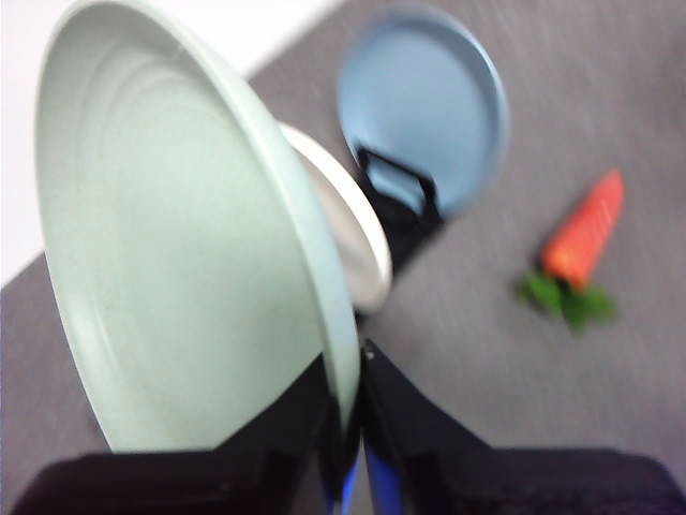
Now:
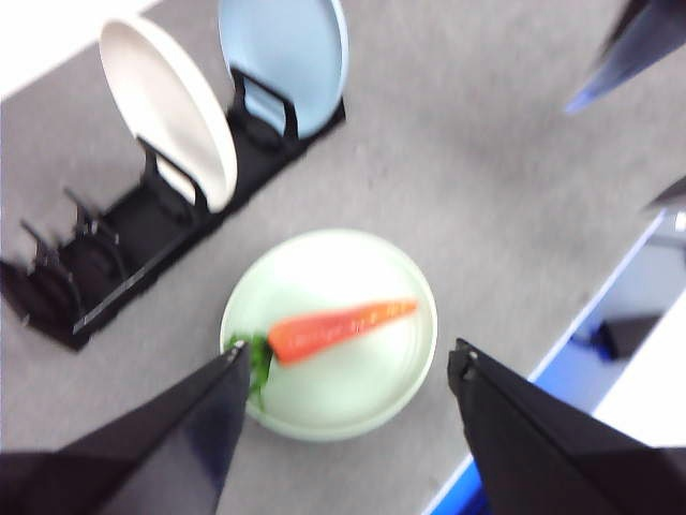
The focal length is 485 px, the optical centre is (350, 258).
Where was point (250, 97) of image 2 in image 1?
[376, 173]
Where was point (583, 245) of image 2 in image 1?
out of view
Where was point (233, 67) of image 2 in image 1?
[357, 146]
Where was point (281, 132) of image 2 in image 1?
[416, 209]
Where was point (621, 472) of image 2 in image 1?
on the gripper
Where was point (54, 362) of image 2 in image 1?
hidden
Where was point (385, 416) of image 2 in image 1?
out of view
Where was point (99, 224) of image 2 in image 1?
hidden
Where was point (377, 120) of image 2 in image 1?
[523, 183]
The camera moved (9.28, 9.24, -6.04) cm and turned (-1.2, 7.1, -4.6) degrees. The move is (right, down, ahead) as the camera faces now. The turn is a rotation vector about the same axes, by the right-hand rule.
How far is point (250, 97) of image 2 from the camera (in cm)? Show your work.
Match in image 1: (376, 173)
Lens distortion: small
Corrected for the turn = (376, 173) rotated by (1.2, -7.1, 4.6) degrees = (323, 162)
Disparity in x = 323 - 250 = 73 px
Pixels from centre = 323 - 350 = -27 px
Depth = (focal length * move right - pixels from centre * move ahead) / disparity = (485 * 9.28 - (-27) * (-6.04)) / 73 = (4500.8 - 163.08) / 73 = 4337.72 / 73 = 59.4 cm
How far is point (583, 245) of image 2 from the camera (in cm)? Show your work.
Match in image 1: out of view, so can't triangulate
Estimated depth ~ 49.2 cm
